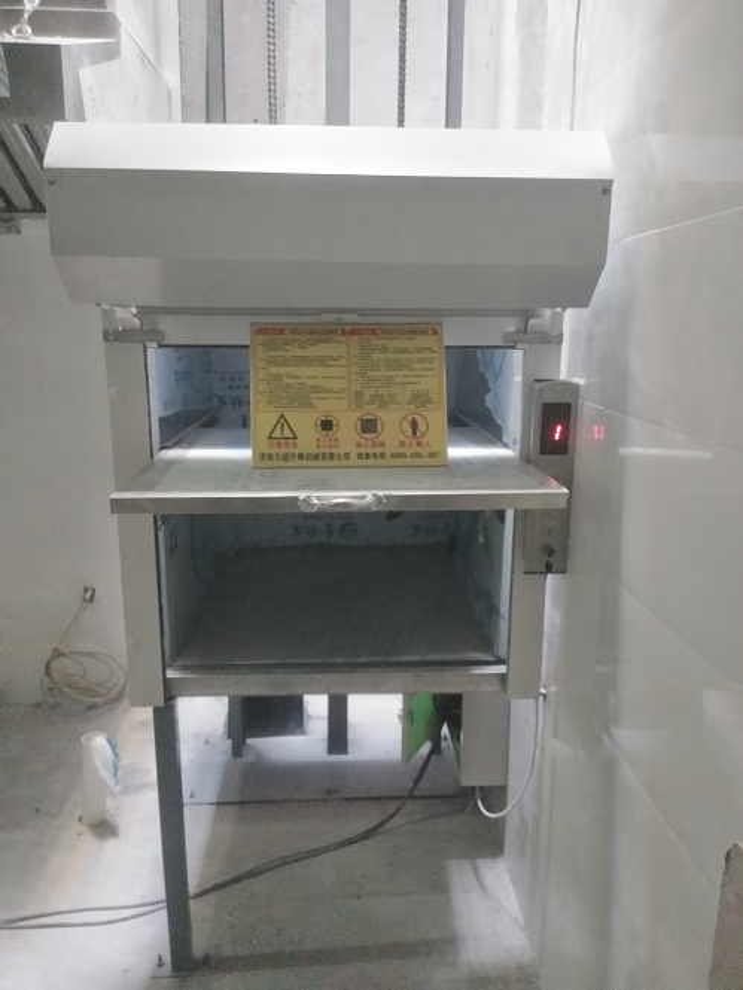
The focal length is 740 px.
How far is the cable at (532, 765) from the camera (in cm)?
189.6
